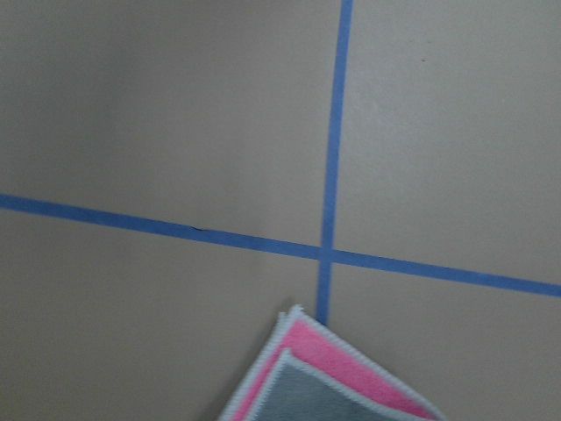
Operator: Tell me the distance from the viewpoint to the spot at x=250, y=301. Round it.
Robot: The depth is 29 cm.
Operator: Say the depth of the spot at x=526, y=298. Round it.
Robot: Close to 32 cm.
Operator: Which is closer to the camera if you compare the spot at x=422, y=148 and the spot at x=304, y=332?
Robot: That's the spot at x=304, y=332.
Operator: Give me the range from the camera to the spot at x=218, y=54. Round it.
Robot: About 33 cm.
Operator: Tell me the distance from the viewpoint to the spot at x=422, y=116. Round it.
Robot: The camera is 35 cm from the spot at x=422, y=116.
